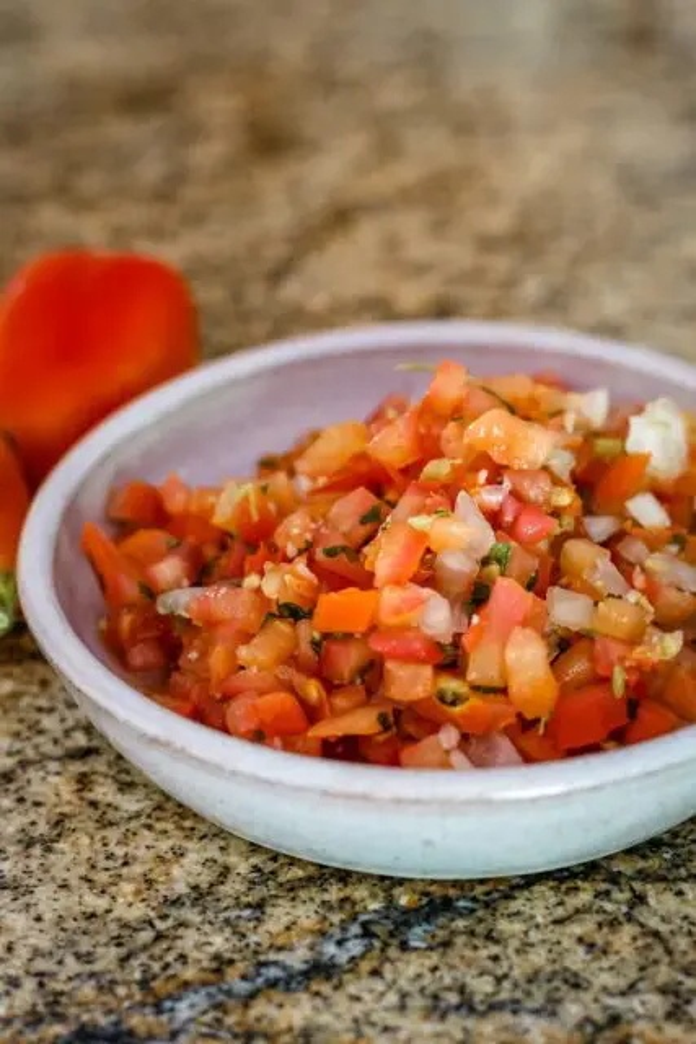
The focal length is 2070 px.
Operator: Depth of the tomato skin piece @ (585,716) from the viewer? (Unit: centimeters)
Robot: approximately 35.6 cm
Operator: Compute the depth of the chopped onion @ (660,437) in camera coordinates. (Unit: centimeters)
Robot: approximately 39.7 cm
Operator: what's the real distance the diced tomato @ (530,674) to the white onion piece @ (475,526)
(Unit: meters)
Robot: approximately 0.030 m
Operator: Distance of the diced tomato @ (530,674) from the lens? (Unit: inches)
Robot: approximately 13.8 in
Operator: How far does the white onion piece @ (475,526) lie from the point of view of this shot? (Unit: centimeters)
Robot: approximately 36.4 cm
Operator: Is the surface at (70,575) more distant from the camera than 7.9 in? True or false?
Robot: true
